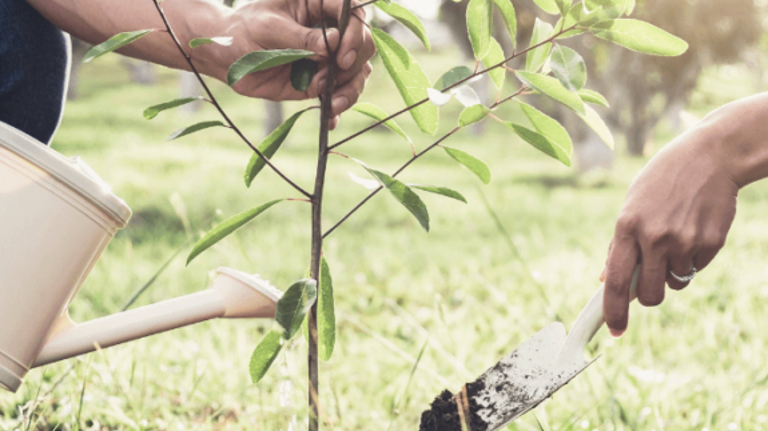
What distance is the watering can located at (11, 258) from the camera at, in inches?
33.8
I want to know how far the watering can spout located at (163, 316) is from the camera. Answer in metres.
0.898
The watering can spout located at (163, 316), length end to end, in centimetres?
20.7
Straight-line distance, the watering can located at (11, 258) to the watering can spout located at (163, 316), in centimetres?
12.1
